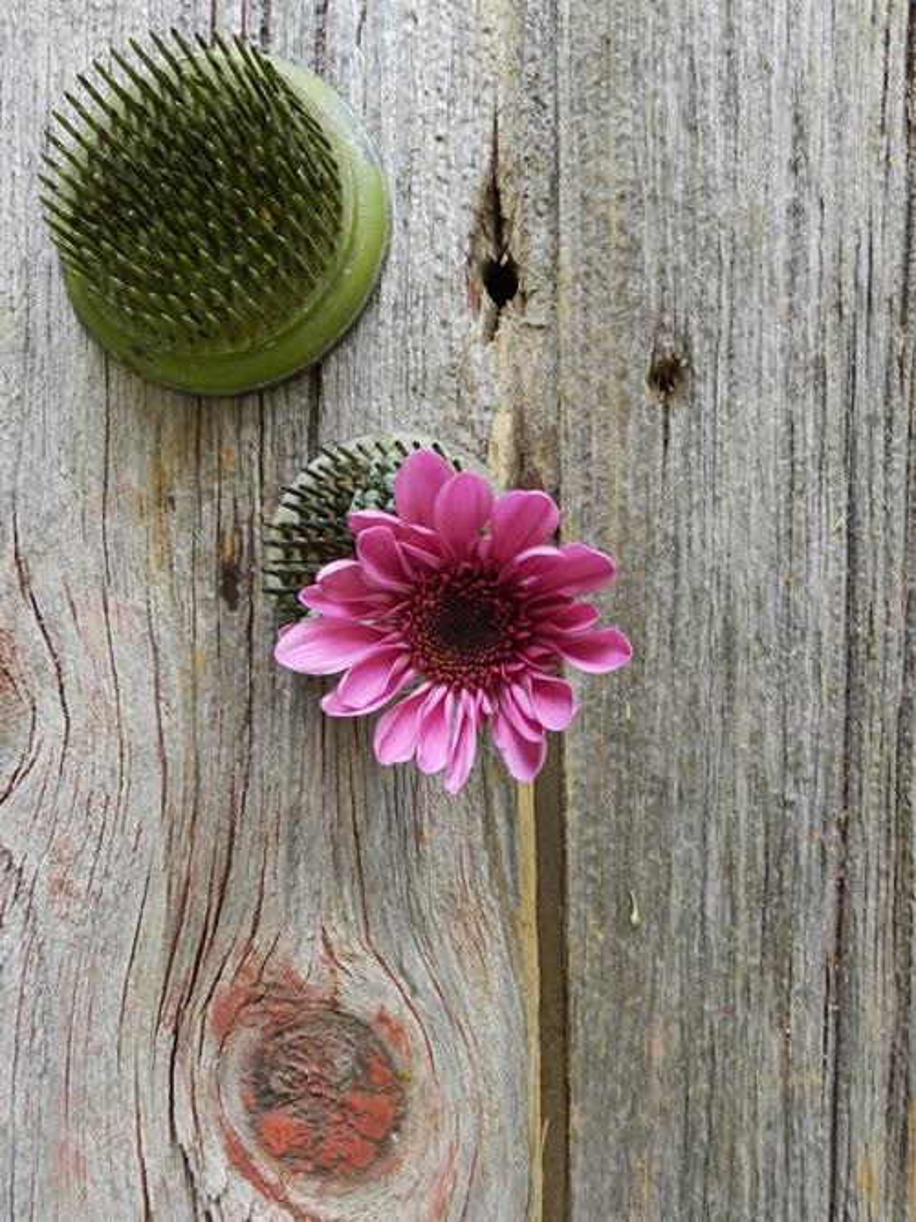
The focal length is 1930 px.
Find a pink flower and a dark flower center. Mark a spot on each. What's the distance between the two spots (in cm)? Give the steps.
Pink flower: at (457, 623), depth ≈ 35.9 cm
Dark flower center: at (460, 627), depth ≈ 35.9 cm
Gap in the image plane ≈ 0.1 cm
Depth gap = 35.9 − 35.9 = 0.0 cm
Distance = √(gap in the image plane² + depth gap²) = √(0.1² + 0.0²) = 0.1 cm
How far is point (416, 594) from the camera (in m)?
0.358
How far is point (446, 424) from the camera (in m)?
0.396
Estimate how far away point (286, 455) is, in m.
0.396
